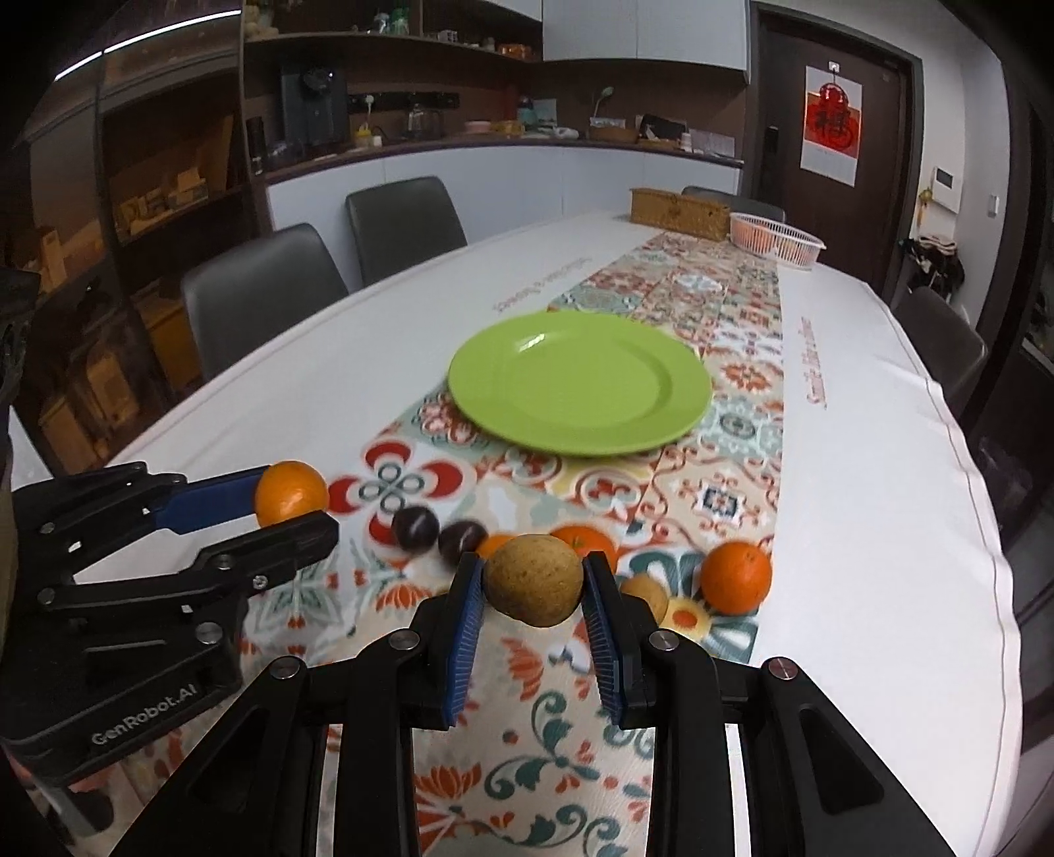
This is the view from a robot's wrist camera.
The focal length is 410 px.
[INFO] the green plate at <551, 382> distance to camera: 33.8 centimetres
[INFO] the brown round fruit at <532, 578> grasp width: 2.7 centimetres
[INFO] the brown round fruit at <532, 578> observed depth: 10.5 centimetres
